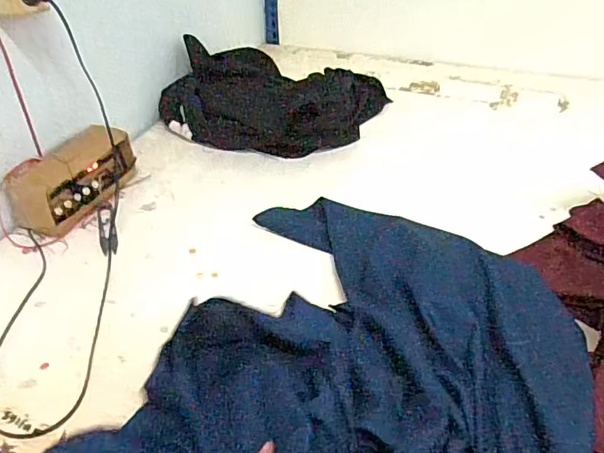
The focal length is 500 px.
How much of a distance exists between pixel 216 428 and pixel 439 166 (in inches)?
22.98

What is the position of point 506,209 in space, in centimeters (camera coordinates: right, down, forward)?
(30.1, -2.6, 74.2)

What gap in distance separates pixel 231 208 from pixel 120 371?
11.70 inches

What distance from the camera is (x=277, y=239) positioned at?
670 millimetres

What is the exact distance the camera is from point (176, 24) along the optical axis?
0.94 meters

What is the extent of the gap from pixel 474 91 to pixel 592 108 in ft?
0.71

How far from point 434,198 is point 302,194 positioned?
0.20 metres

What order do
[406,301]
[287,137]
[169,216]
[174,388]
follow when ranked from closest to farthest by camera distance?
[174,388], [406,301], [169,216], [287,137]

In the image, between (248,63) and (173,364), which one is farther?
(248,63)

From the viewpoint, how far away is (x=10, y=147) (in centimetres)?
66.2

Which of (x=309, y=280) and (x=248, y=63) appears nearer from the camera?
(x=309, y=280)

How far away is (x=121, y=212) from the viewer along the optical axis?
715 millimetres

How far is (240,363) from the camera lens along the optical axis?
44.7 centimetres

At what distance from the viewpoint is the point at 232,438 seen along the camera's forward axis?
0.41 meters

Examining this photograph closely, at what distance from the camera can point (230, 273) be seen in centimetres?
62.5

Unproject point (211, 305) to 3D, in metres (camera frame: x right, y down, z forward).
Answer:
(-0.084, 0.073, 0.461)

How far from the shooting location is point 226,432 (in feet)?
1.35

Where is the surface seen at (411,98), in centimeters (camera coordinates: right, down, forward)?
(22.2, -25.9, 101.2)

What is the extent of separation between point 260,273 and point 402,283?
0.17 metres

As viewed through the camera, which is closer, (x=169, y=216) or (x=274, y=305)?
(x=274, y=305)

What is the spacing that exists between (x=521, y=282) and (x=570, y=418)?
0.17 meters

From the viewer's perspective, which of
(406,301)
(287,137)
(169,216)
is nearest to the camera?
(406,301)

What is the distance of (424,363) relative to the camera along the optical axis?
48.2 cm
